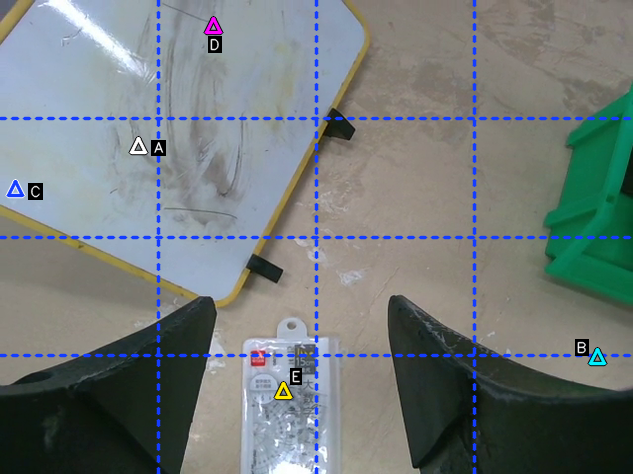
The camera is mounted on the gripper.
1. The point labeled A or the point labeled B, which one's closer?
The point labeled A.
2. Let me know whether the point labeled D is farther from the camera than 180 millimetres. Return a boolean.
True
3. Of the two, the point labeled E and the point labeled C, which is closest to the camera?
The point labeled C.
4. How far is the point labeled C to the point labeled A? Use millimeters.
75 millimetres.
